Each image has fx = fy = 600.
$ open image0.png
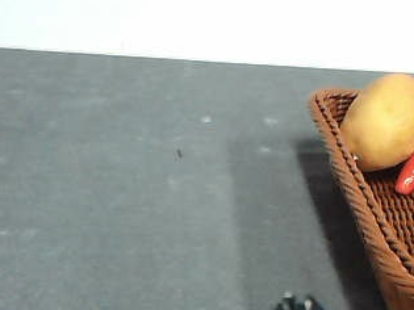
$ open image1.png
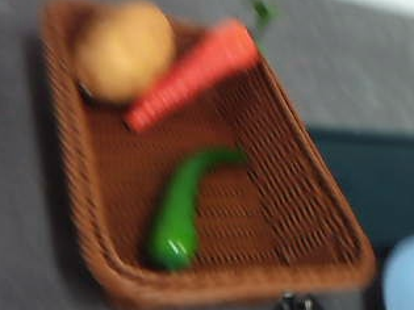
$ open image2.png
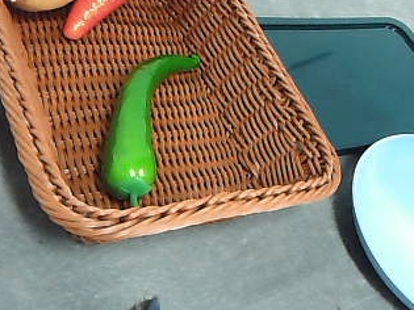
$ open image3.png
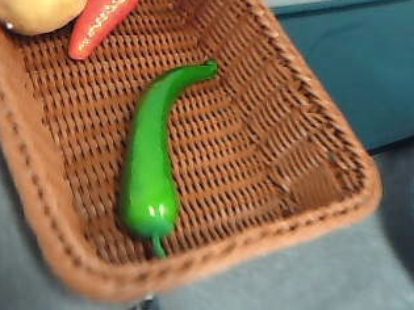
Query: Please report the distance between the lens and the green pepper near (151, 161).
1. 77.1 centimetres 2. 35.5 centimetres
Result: 2. 35.5 centimetres
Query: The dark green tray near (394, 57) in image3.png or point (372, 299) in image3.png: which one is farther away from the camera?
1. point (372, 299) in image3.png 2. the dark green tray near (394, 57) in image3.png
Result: 2. the dark green tray near (394, 57) in image3.png
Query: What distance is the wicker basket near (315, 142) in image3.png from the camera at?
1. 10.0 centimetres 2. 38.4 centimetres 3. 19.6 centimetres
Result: 2. 38.4 centimetres
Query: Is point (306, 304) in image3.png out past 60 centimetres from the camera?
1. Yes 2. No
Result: 2. No
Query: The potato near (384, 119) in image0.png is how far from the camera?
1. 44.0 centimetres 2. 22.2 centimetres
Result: 1. 44.0 centimetres
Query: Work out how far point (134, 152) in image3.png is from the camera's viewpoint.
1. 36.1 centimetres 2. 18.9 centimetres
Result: 1. 36.1 centimetres
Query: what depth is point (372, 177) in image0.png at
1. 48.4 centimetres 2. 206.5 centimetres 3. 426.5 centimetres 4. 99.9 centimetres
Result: 1. 48.4 centimetres
